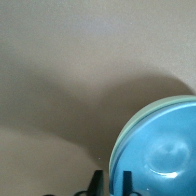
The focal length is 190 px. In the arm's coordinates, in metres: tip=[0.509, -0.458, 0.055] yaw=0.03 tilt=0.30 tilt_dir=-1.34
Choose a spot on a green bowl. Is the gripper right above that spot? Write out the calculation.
Green bowl: pixel (134, 120)
Spot straight below the gripper: (113, 188)
Gap right in the picture ≈ 0.019 m
Gap up in the picture ≈ 0.064 m
Picture right, in the arm's axes = (cos(yaw), sin(yaw)) = (cos(0.03), sin(0.03)) = (1.000, 0.030)
Picture up, in the arm's axes = (-sin(yaw), cos(yaw)) = (-0.030, 1.000)
Move = gap right × picture right + gap up × picture up = 0.019 × (1.000, 0.030) + 0.064 × (-0.030, 1.000) = (0.017, 0.065) m
Goal = tip + move = (0.509, -0.458) + (0.017, 0.065) = (0.526, -0.393) m
Distance to move = √(0.017² + 0.065²) = 0.067 m
Lined up (within 0.02 m)? 0.067 ≥ 0.02, so no
